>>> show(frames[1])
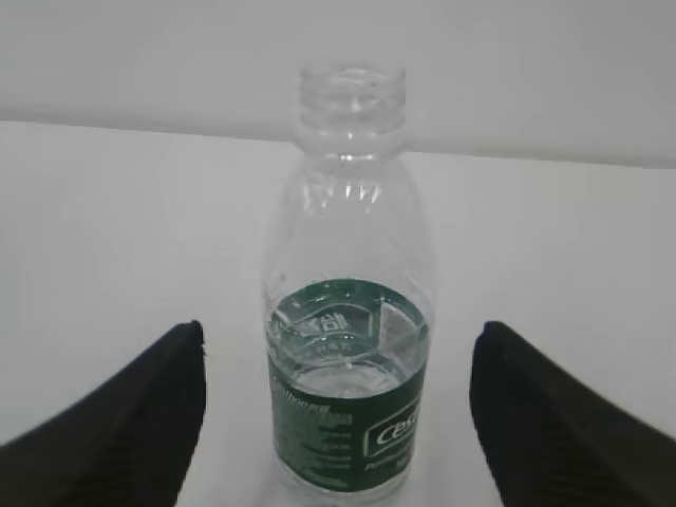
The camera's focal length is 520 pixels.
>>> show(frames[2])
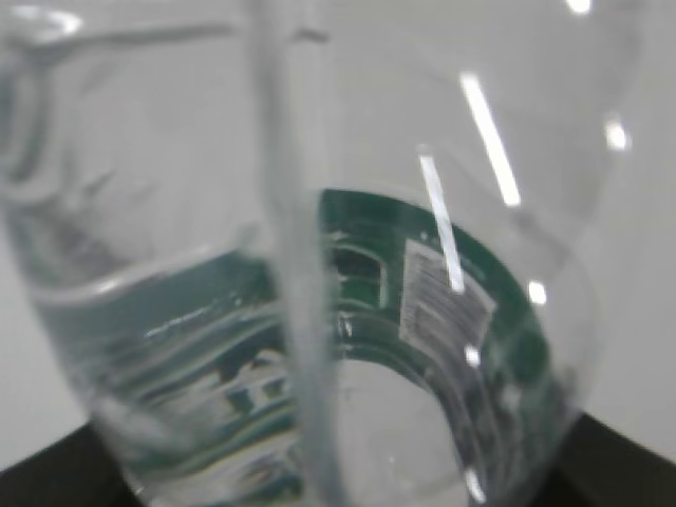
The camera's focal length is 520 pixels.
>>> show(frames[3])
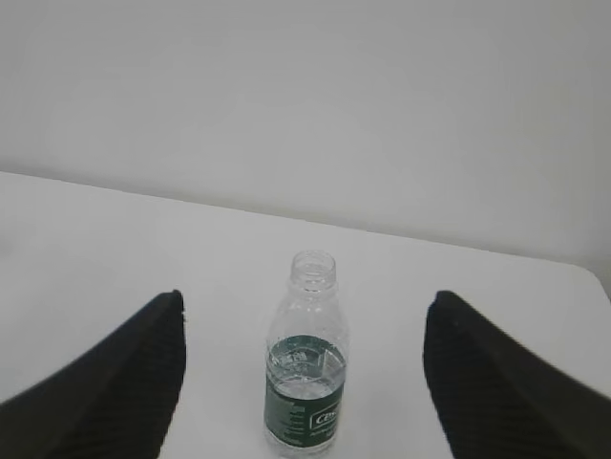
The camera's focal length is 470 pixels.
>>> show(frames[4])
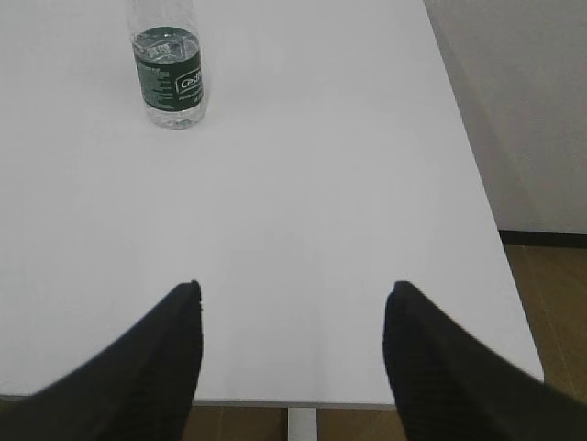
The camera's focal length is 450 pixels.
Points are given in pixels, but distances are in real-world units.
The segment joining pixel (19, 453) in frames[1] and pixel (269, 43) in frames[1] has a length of 42.6 centimeters.
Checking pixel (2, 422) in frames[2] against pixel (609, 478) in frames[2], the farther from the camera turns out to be pixel (2, 422) in frames[2].
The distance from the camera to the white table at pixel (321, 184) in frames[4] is 43.9 centimeters.
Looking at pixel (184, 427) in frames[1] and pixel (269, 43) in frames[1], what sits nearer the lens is pixel (184, 427) in frames[1].
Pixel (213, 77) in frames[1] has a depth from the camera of 47.7 centimeters.
